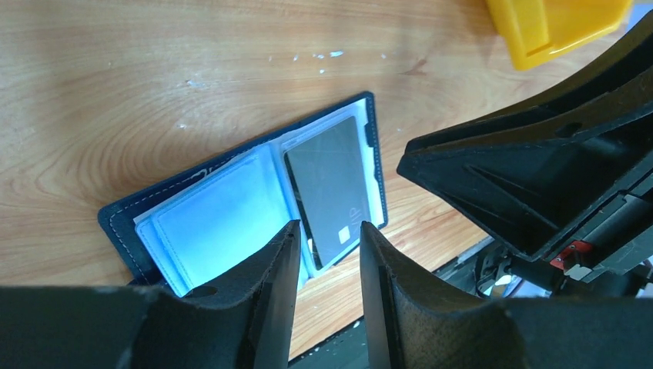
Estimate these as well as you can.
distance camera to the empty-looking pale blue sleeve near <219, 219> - 15.7 centimetres.
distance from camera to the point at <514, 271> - 45.6 centimetres.
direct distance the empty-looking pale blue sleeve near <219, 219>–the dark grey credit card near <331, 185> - 6.9 centimetres.
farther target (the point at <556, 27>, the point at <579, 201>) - The point at <556, 27>.
